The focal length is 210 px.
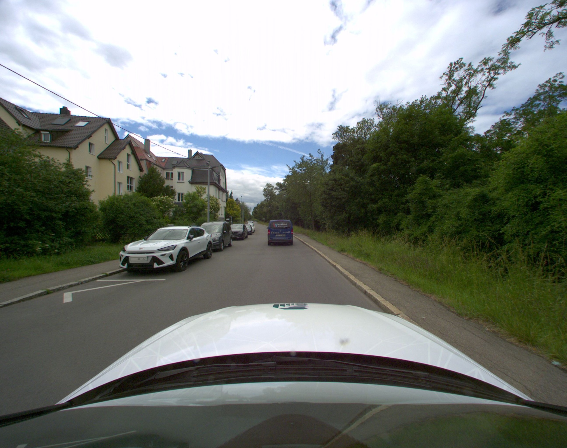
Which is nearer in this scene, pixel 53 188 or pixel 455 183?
pixel 53 188

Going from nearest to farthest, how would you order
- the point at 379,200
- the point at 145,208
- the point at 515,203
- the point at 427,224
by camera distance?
the point at 515,203 < the point at 427,224 < the point at 145,208 < the point at 379,200

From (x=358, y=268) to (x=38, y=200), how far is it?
11737 millimetres

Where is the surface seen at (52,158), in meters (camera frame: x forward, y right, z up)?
(9.17, -10.15, 2.73)

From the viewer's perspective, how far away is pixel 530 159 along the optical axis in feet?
16.7

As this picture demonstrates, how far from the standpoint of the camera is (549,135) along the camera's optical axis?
4.52m

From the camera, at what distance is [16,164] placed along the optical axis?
6.93 meters

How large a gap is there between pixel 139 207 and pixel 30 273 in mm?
9237

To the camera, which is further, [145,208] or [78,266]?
[145,208]

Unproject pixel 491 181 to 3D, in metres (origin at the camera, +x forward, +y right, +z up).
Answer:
(6.11, 5.89, 1.17)

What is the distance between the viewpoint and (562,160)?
4658 millimetres

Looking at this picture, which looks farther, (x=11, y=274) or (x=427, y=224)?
(x=427, y=224)

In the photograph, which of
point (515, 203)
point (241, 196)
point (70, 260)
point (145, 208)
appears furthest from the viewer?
point (241, 196)

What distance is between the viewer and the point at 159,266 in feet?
19.8

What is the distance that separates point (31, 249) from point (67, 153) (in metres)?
6.39

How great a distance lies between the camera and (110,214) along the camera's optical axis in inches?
527

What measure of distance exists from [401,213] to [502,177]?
997 cm

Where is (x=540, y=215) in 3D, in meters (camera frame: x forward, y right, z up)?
(4.56, 5.45, 0.16)

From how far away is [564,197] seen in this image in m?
4.40

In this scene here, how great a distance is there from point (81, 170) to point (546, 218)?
53.0 feet

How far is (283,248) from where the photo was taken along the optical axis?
1173 centimetres

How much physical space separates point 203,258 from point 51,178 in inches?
280

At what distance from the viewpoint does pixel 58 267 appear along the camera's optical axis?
5226 mm
